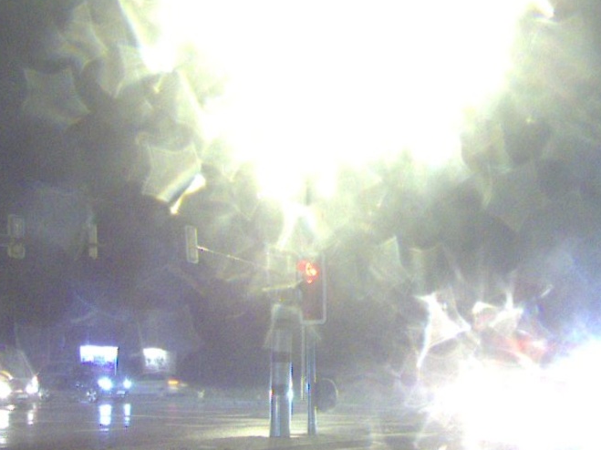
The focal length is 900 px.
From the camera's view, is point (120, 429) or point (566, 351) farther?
point (120, 429)

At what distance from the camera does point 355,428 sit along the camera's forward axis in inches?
680

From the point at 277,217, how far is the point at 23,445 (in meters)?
6.59

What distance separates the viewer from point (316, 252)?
1732 centimetres

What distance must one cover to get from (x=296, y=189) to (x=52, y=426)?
7561mm

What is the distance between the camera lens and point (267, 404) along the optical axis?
1683 cm

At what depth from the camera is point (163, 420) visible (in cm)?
2049

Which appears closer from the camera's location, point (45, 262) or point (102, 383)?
point (102, 383)

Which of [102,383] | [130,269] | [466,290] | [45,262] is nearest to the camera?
[102,383]

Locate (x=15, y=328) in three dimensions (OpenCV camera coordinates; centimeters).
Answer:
(-1934, 661, 5924)

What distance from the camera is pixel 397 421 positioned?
21130 mm

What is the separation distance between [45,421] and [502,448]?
42.6ft

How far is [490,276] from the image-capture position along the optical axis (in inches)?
1928

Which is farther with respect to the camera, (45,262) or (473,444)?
(45,262)

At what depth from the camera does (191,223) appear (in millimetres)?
33664

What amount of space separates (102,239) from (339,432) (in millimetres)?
17338

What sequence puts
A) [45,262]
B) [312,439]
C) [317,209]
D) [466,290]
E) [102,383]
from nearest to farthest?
[312,439] < [317,209] < [102,383] < [466,290] < [45,262]

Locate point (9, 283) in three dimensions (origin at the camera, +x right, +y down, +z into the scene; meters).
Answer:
(-19.64, 3.73, 59.29)

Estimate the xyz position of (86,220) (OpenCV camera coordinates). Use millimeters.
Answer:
(-7580, -169, 31570)

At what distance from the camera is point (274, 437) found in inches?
605

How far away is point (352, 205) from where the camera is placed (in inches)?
695

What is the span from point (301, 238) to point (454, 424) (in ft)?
21.3

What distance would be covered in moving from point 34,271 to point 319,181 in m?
47.6
